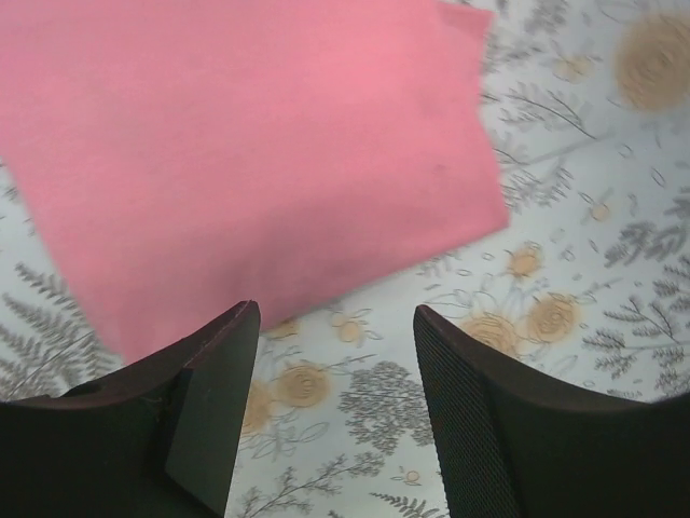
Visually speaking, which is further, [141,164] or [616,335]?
[616,335]

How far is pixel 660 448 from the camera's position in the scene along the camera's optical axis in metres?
0.04

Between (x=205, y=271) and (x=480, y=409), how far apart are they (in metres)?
0.16

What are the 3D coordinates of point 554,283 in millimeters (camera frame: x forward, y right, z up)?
(235, 122, -11)

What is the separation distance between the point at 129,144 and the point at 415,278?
0.523 feet

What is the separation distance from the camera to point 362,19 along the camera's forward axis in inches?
7.52

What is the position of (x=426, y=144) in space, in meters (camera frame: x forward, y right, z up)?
(0.208, 0.044, 0.058)

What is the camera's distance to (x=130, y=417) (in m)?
0.06

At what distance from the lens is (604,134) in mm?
219

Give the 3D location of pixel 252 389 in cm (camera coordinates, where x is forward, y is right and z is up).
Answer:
(24.2, -4.8, -7.2)

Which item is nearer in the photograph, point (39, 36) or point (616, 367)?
point (39, 36)

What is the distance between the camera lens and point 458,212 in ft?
0.73

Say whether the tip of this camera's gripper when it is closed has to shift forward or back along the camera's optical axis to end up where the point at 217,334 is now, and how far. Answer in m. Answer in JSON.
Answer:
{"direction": "back", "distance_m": 0.039}

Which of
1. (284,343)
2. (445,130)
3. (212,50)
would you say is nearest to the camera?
(212,50)

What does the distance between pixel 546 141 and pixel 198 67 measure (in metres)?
0.18

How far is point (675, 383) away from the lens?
0.25 metres

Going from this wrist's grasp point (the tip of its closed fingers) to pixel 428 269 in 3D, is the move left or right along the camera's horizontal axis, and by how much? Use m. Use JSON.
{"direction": "right", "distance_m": 0.052}

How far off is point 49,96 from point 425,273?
0.20 metres

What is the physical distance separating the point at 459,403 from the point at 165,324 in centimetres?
16.4

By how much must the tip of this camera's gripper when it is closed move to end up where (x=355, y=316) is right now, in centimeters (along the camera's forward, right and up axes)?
(8.6, 1.2, -1.2)

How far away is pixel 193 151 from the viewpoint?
0.20 meters

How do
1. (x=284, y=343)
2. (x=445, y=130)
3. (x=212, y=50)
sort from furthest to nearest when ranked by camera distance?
1. (x=284, y=343)
2. (x=445, y=130)
3. (x=212, y=50)

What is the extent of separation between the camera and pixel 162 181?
20.4 centimetres

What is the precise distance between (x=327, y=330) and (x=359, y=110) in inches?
4.60

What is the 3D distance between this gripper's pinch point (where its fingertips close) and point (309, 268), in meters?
0.07

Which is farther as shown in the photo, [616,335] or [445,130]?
[616,335]

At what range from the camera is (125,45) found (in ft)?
0.63
